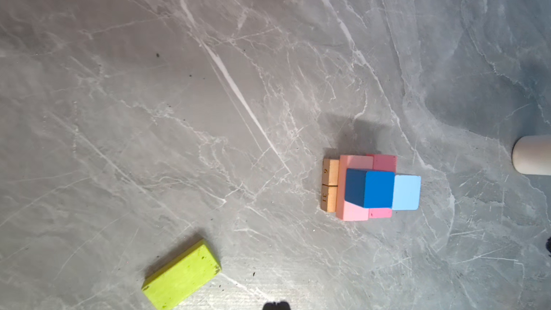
**I'm curious how wide the lime bar is.
[a] 5.0 centimetres
[b] 3.3 centimetres
[c] 7.6 centimetres**
b

